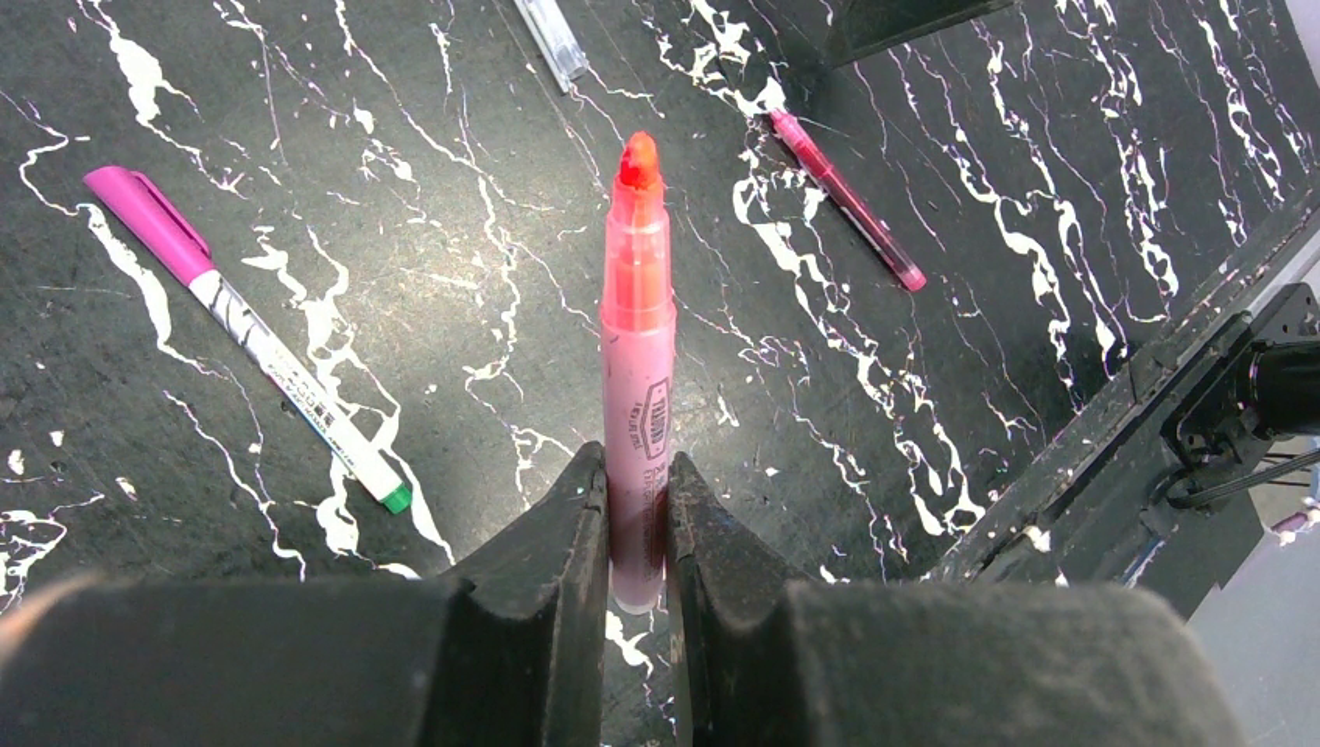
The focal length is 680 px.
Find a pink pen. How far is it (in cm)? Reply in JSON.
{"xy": [638, 315], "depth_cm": 9.3}
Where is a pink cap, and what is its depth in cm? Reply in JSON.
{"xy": [125, 190], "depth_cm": 20.7}
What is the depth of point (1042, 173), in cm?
39.2
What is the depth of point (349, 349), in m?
0.24
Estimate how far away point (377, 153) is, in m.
0.25
